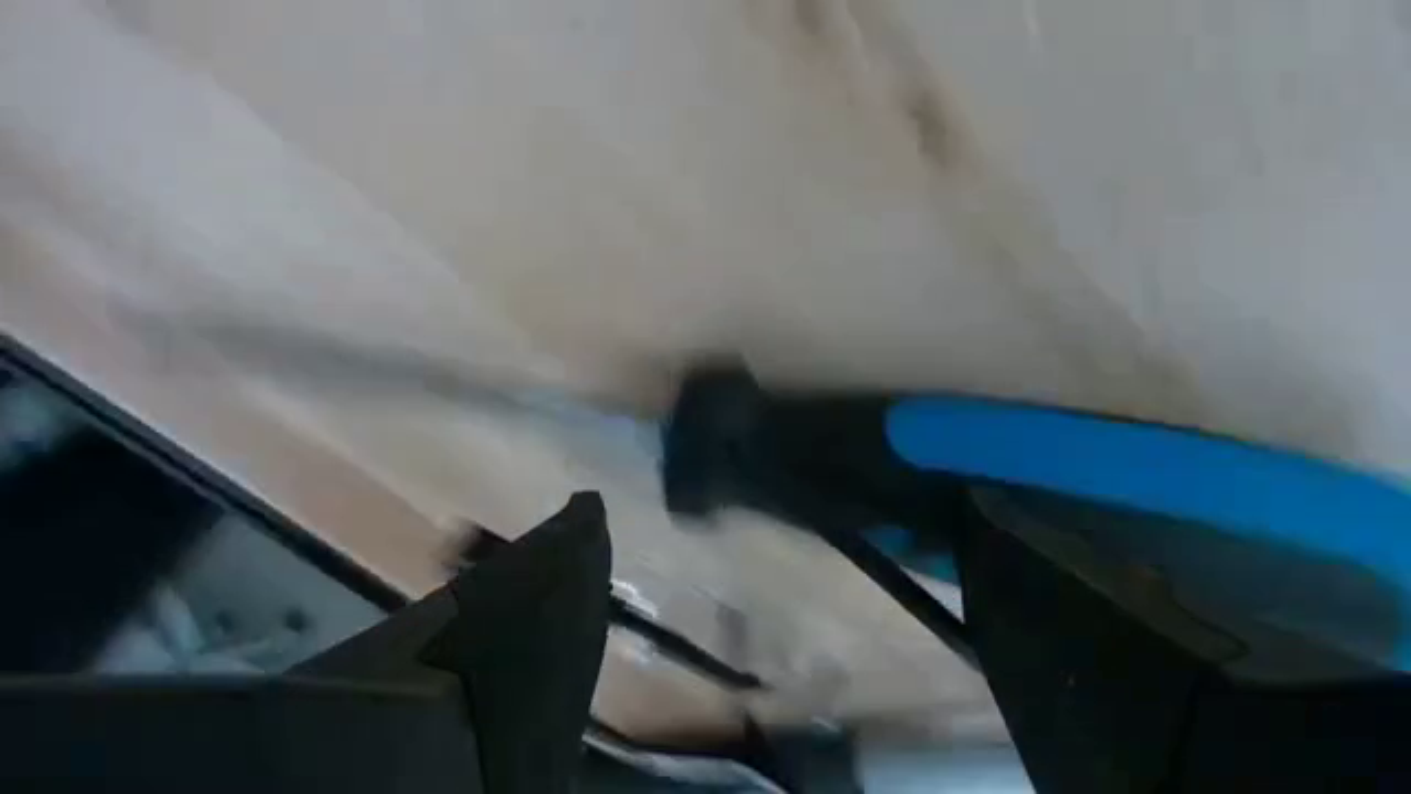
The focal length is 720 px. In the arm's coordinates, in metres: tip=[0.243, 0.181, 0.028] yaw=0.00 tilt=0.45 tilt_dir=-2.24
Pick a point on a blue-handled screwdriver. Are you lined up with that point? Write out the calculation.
Blue-handled screwdriver: at (1145, 477)
Where the gripper would land: (831, 371)
Offset right in the picture ≈ 0.054 m
Offset up in the picture ≈ 0.000 m
Picture right, in the arm's axes = (cos(yaw), sin(yaw)) = (cos(0.00), sin(0.00)) = (1.000, 0.000)
Picture up, in the arm's axes = (-sin(yaw), cos(yaw)) = (0.000, 1.000)
Move = offset right × picture right + offset up × picture up = 0.054 × (1.000, 0.000) + 0.000 × (0.000, 1.000) = (0.054, 0.000) m
Target = tip + move = (0.243, 0.181) + (0.054, 0.000) = (0.297, 0.181) m
Length of the move = √(0.054² + 0.000²) = 0.054 m
Lined up (within 0.02 m)? 0.054 ≥ 0.02, so no
